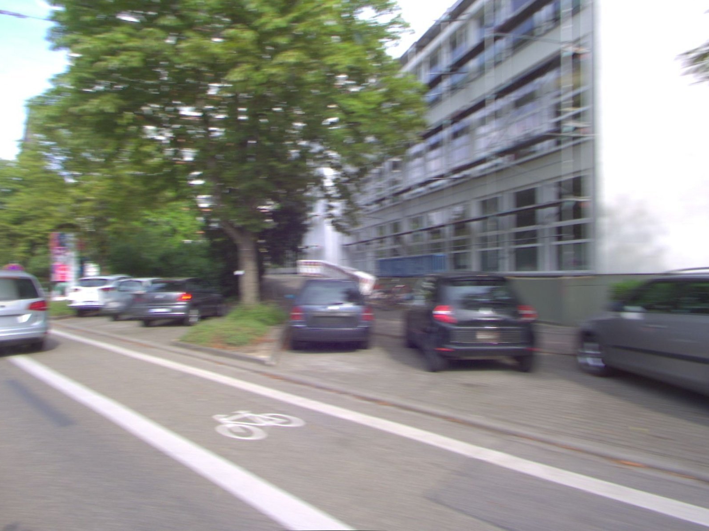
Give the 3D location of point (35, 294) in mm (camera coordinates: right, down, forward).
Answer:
(-6326, 560, 8298)

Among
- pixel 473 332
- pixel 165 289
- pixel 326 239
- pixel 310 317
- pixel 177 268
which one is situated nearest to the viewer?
pixel 473 332

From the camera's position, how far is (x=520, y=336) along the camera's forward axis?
255 inches

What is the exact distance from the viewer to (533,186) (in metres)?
14.8

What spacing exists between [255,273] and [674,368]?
10.3 metres

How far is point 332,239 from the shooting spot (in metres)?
29.0

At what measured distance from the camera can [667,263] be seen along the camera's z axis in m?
13.4

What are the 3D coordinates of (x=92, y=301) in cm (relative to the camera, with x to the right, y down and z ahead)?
(-1029, 135, 1656)

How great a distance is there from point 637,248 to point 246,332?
11.2 m

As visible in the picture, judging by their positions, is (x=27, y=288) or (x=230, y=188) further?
(x=230, y=188)

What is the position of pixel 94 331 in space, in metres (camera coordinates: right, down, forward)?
(-7.63, 1.86, 12.31)

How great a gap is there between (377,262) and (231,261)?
8.81m

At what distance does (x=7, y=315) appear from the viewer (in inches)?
310

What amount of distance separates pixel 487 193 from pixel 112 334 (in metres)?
13.5

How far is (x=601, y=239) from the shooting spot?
1245cm

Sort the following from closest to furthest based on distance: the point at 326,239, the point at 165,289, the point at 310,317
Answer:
the point at 310,317 → the point at 165,289 → the point at 326,239

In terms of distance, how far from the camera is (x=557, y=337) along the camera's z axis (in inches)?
408

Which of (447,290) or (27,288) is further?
(27,288)

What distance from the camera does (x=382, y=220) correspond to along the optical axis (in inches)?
988

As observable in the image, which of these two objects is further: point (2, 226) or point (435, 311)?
point (2, 226)

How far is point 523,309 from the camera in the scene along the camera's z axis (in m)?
6.79

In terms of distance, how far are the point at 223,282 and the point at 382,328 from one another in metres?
11.9

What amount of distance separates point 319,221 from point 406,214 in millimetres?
9524
